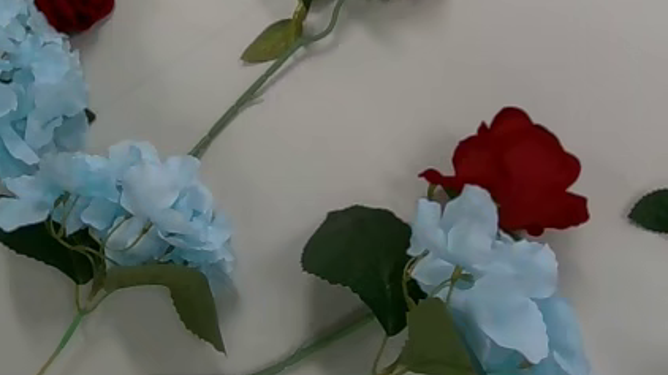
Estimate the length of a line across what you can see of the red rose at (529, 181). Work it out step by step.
True size ~ 8.3 cm
Edges: (464, 139), (588, 218)
Size in the image = sqrt((588 - 464)**2 + (218 - 139)**2) = 147 px
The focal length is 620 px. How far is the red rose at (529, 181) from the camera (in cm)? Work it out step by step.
Depth = focal length * true size / size in the image = 620 * 8.3 / 147 = 35.0 cm
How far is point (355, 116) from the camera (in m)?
0.474
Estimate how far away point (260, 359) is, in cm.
40.1
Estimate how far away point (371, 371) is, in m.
0.384
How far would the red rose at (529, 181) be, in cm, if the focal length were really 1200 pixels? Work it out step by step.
Depth = focal length * true size / size in the image = 1200 * 8.3 / 147 = 67.8 cm
